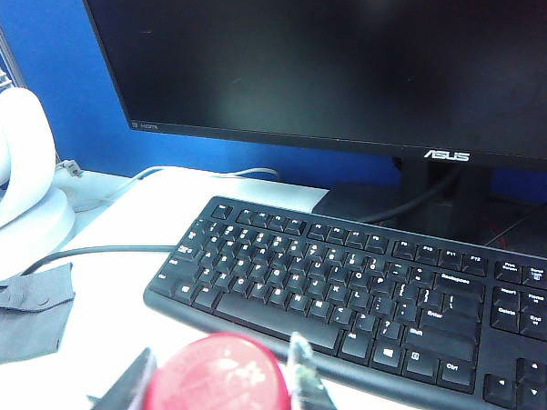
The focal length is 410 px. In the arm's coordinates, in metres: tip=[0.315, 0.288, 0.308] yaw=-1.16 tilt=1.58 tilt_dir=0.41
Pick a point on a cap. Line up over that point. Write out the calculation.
Cap: pixel (215, 375)
Going straight down, the gripper lands at: (222, 351)
Error right in the picture: about 0.000 m
Error up in the picture: about -0.008 m
Picture right, in the arm's axes = (cos(yaw), sin(yaw)) = (cos(-1.16), sin(-1.16)) = (0.399, -0.917)
Picture up, in the arm's axes = (-sin(yaw), cos(yaw)) = (0.917, 0.399)
Move = error right * picture right + error up * picture up = 0.000 * (0.399, -0.917) + (-0.008) * (0.917, 0.399) = (-0.007, -0.003) m
New position = tip + move = (0.315, 0.288) + (-0.007, -0.003) = (0.308, 0.285) m
Length of the move = sqrt((-0.007)^2 + (-0.003)^2) = 0.008 m
Lined up to begin with (within 0.02 m)? 0.008 < 0.02, so yes
